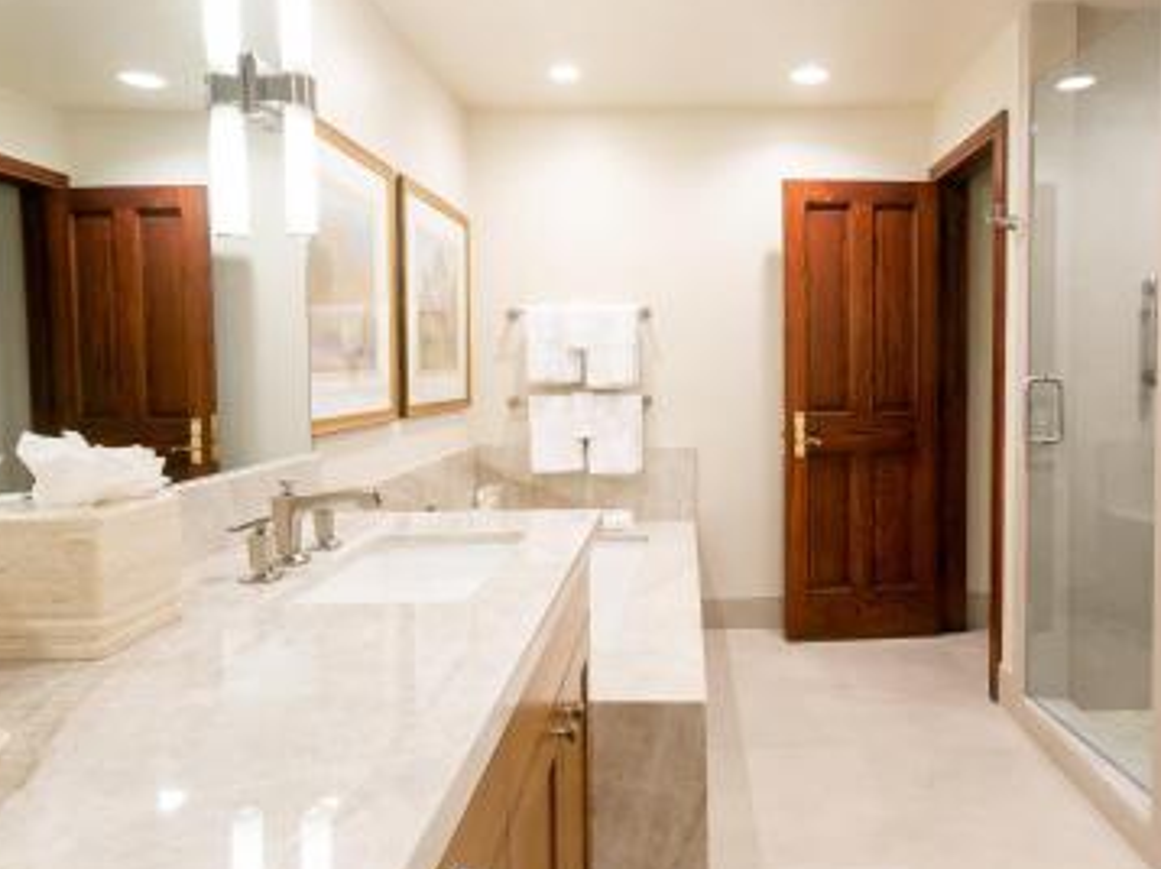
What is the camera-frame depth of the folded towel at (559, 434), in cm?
347.7
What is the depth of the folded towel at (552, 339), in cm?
346.7
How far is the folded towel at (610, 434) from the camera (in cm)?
346.7
